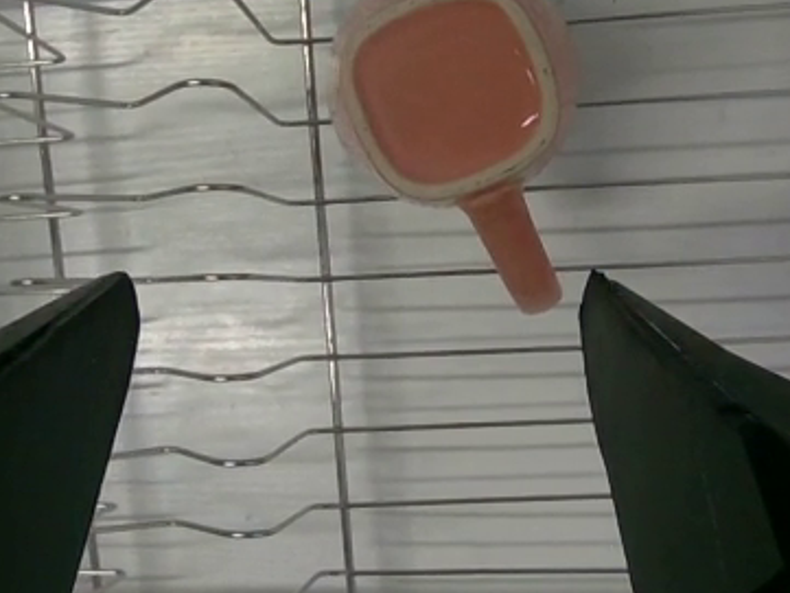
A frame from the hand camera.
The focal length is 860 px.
the pink-terracotta mug lateral position vs fingertips	right 2.2 cm
